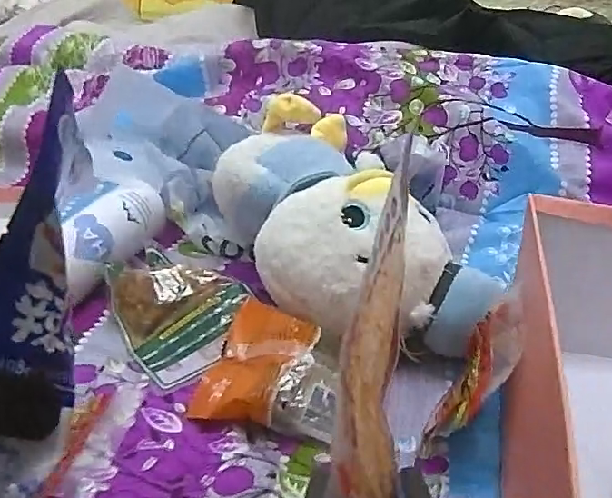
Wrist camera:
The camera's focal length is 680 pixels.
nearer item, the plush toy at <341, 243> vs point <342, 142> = plush toy at <341, 243>
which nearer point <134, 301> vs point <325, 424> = point <325, 424>
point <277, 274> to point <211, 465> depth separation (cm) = 8.6
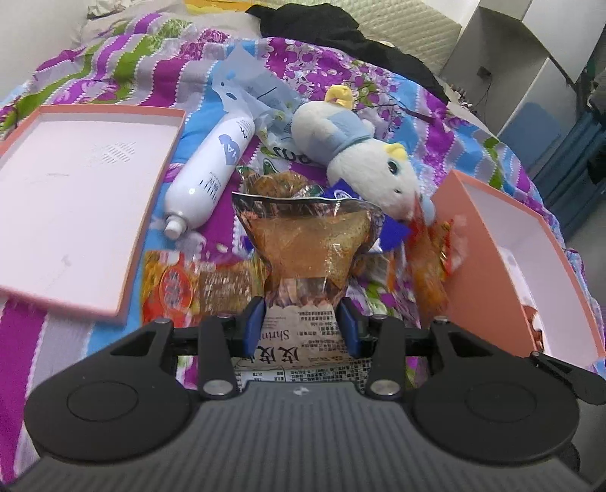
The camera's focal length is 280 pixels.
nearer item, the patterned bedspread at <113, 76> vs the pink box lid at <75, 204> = pink box lid
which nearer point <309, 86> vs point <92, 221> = point <92, 221>
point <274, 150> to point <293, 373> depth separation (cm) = 32.8
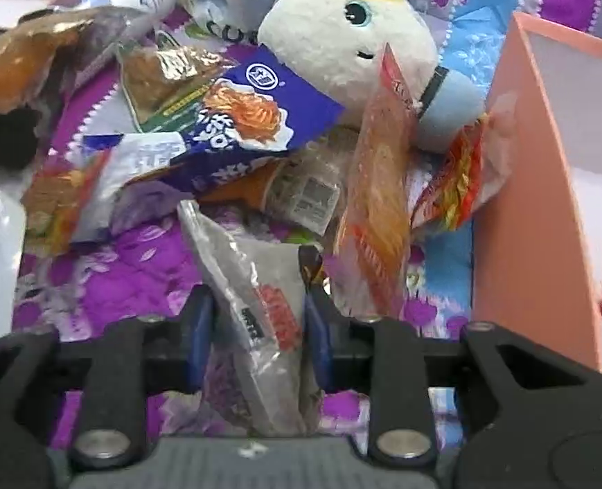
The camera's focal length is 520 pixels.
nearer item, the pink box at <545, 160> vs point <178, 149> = pink box at <545, 160>
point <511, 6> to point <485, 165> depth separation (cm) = 24.2
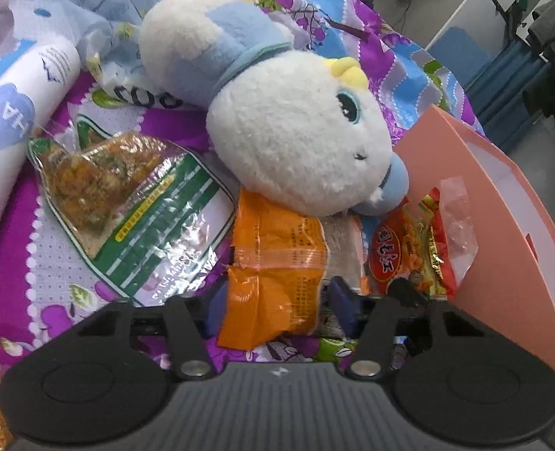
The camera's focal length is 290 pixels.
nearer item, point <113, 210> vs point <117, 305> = point <117, 305>
